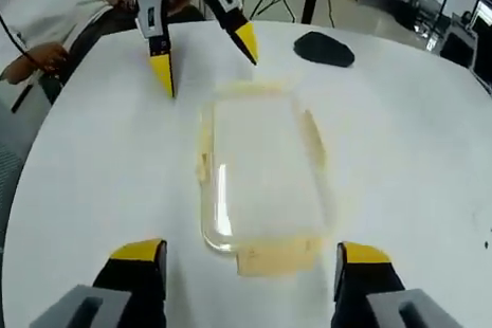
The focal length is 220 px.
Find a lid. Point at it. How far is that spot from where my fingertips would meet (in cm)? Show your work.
Where the fingertips would meet: at (265, 225), depth ≈ 12.8 cm
Lid: at (265, 213), depth ≈ 17.5 cm
Forward = object depth - fingertip depth = 17.5 - 12.8 = 4.7 cm
Right of the fingertips ≈ 0.4 cm
Down from the fingertips ≈ 0.9 cm
Straight-line distance = √(forward² + right² + down²) = √(4.7² + 0.4² + 0.9²) = 4.8 cm
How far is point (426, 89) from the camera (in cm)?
33.4
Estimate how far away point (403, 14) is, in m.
3.14
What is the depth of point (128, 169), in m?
0.19
